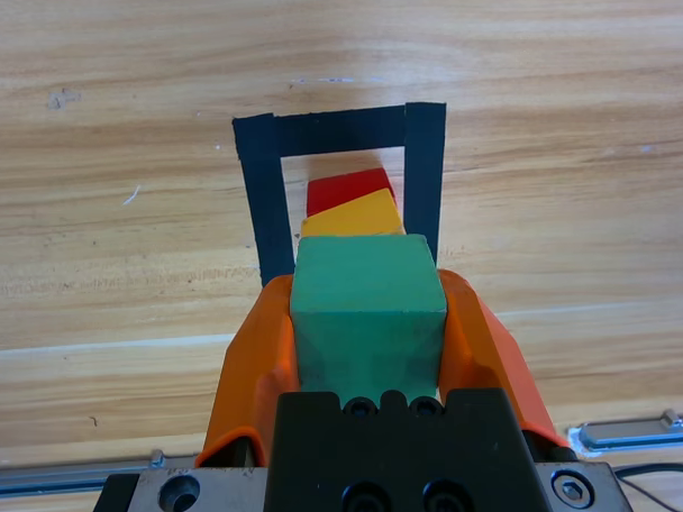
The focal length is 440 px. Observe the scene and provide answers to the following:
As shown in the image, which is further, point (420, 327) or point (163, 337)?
point (163, 337)

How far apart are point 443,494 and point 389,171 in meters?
0.181

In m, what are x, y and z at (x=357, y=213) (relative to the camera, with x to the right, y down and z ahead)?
(0.007, -0.017, 0.179)

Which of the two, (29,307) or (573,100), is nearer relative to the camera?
(573,100)

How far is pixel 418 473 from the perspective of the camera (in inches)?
2.58

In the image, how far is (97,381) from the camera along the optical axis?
291 mm

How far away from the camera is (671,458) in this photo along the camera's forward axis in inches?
14.27

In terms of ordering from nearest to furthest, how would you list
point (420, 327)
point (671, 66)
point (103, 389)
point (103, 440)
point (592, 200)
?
point (420, 327)
point (671, 66)
point (592, 200)
point (103, 389)
point (103, 440)

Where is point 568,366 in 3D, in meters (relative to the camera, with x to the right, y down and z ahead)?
(0.157, 0.077, 0.304)

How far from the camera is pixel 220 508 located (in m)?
0.071

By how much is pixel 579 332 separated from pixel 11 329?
360 mm

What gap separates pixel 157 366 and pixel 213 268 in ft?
0.290

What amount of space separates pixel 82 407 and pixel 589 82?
364 mm

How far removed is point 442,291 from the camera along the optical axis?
11.9 cm

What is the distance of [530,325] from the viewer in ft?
0.931

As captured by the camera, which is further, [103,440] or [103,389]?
[103,440]

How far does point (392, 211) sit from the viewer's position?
17.4 centimetres

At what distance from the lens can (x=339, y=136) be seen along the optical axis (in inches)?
8.56

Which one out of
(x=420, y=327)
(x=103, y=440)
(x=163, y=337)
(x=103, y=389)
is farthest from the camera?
(x=103, y=440)

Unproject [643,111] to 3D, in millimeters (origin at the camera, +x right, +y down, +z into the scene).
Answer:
(148, -71, 218)

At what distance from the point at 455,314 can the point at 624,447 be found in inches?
12.26

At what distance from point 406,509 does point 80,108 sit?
222 mm

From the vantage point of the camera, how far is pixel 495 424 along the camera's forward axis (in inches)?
2.89
